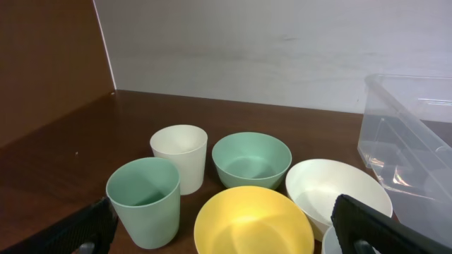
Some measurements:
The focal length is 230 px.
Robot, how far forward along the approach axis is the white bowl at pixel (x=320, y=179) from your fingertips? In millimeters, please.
202 millimetres
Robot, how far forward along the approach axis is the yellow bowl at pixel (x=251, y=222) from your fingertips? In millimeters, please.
135 millimetres
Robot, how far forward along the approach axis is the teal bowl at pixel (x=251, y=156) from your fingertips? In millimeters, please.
274 millimetres
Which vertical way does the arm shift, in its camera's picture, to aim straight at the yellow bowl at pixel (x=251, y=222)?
down
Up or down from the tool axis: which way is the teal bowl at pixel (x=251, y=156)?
down
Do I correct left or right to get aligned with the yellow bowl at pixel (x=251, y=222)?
right
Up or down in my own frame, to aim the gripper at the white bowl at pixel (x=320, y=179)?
down
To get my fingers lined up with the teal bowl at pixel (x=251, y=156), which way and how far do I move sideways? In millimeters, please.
right 44 millimetres
